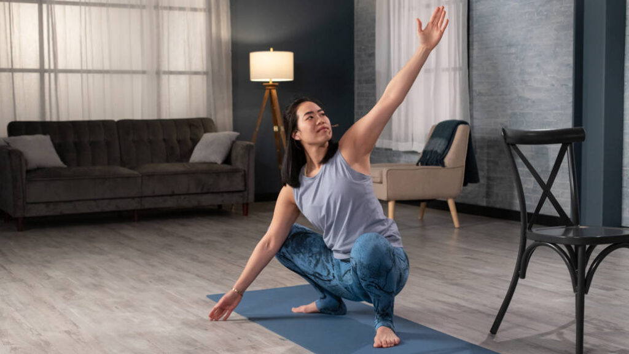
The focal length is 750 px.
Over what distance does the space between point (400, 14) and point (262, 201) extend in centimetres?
225

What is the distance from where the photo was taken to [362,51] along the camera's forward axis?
7770mm

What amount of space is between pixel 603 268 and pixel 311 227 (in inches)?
94.3

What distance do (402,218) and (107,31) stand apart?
309cm

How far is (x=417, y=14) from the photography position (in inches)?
267

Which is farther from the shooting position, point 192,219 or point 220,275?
point 192,219

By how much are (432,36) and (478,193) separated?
397 centimetres

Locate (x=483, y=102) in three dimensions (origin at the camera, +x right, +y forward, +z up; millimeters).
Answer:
(1397, 6230, 613)

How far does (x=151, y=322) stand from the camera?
10.0 ft

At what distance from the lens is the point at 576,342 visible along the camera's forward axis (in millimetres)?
2482

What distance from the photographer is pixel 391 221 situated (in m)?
2.74

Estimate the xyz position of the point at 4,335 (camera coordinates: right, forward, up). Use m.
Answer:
(-1.18, 2.87, -0.60)

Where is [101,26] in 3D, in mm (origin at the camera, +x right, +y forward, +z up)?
(-1889, 6672, 1333)

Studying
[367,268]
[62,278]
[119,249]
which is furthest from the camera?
[119,249]

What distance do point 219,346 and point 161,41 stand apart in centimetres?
475

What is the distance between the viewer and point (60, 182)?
18.6 feet

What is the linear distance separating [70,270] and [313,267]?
75.5 inches

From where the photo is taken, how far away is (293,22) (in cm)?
758

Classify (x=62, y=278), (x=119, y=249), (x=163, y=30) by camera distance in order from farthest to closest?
(x=163, y=30) > (x=119, y=249) > (x=62, y=278)

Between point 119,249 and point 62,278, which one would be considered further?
point 119,249

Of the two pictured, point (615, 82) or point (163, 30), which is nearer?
point (615, 82)

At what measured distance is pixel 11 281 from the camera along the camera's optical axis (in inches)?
153

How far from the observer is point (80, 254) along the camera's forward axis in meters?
4.68
